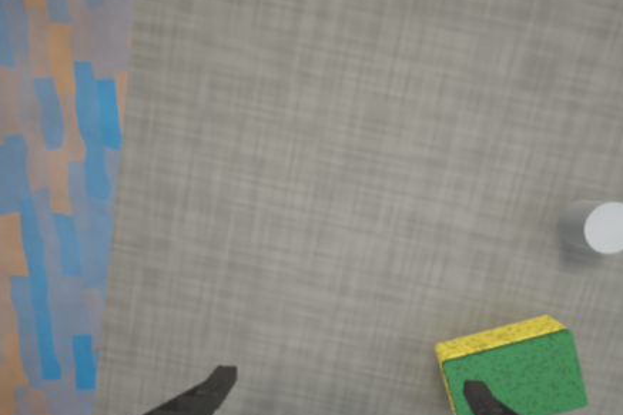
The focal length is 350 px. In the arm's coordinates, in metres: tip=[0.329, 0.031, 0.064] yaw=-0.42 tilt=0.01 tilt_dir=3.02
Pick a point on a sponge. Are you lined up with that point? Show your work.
Sponge: at (515, 370)
Where the gripper would land: (355, 310)
Offset right in the image ≈ 0.110 m
Offset up in the image ≈ -0.024 m
Image right, in the arm's axes = (cos(yaw), sin(yaw)) = (cos(-0.42), sin(-0.42)) = (0.913, -0.408)
Image up, in the arm's axes = (-sin(yaw), cos(yaw)) = (0.408, 0.913)
Move = offset right × image right + offset up × image up = 0.110 × (0.913, -0.408) + (-0.024) × (0.408, 0.913) = (0.091, -0.067) m
New position = tip + move = (0.329, 0.031) + (0.091, -0.067) = (0.420, -0.036) m
Distance to move = √(0.091² + (-0.067)²) = 0.113 m
Lined up (within 0.02 m)? 0.113 ≥ 0.02, so no
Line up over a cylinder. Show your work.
Cylinder: at (598, 226)
Where the gripper would land: (355, 310)
Offset right in the image ≈ 0.150 m
Offset up in the image ≈ 0.077 m
Image right, in the arm's axes = (cos(yaw), sin(yaw)) = (cos(-0.42), sin(-0.42)) = (0.913, -0.408)
Image up, in the arm's axes = (-sin(yaw), cos(yaw)) = (0.408, 0.913)
Move = offset right × image right + offset up × image up = 0.150 × (0.913, -0.408) + 0.077 × (0.408, 0.913) = (0.168, 0.009) m
New position = tip + move = (0.329, 0.031) + (0.168, 0.009) = (0.497, 0.040) m
Distance to move = √(0.168² + 0.009²) = 0.168 m
Lined up to begin with (within 0.02 m)? 0.168 ≥ 0.02, so no
